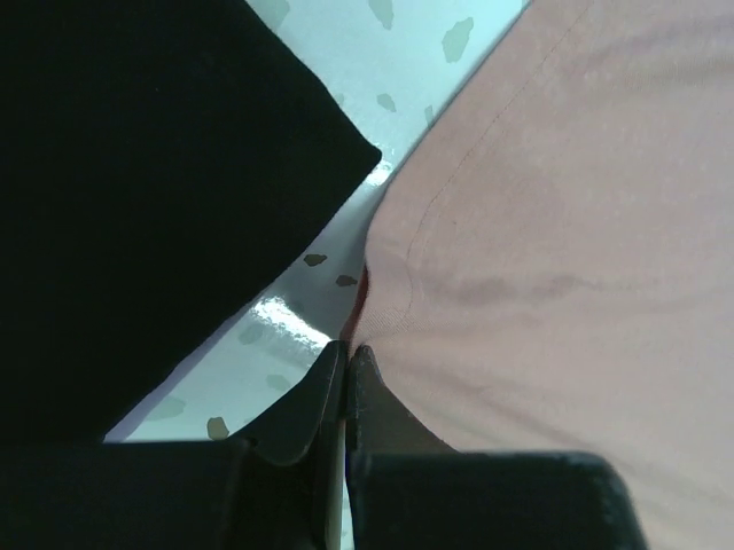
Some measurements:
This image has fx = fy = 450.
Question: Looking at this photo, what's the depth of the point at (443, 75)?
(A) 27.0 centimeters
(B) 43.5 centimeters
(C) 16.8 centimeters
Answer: C

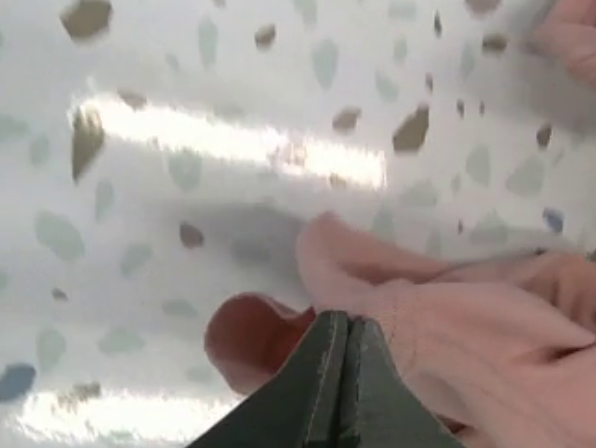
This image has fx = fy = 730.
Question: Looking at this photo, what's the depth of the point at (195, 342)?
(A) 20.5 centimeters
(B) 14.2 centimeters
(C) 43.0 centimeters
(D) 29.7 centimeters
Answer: D

